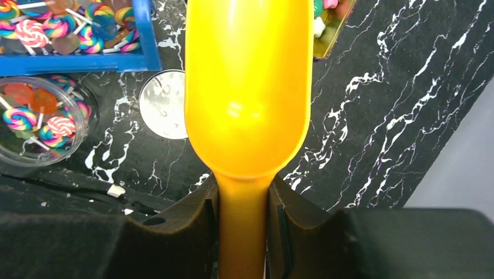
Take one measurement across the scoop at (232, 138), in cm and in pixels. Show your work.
True size ≈ 5.2 cm
Opposite edges: (189, 138), (303, 139)
Size in the image = √((303 - 189)² + (139 - 138)²) = 114 px
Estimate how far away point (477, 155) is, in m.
0.442
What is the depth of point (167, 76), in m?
0.289
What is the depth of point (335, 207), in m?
0.438
